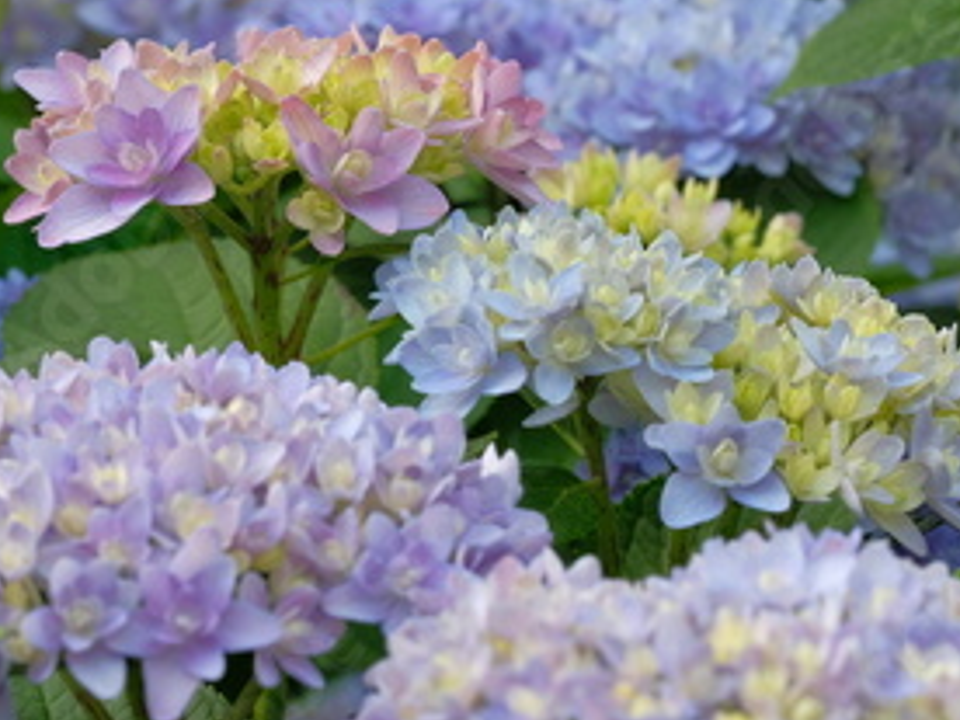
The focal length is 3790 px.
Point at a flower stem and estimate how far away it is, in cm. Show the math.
Pixel: (603, 495)
Edge pixels: (586, 415), (613, 575)
Size in pixels = √((613 − 586)² + (575 − 415)²) = 162 px
Real size ≈ 3.0 cm
Distance from the camera = focal length × real size ÷ size in pixels = 3790 × 3.0 ÷ 162 = 70.2 cm
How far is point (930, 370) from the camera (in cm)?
66.9
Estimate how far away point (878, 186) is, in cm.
91.6
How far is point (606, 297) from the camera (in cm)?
66.6
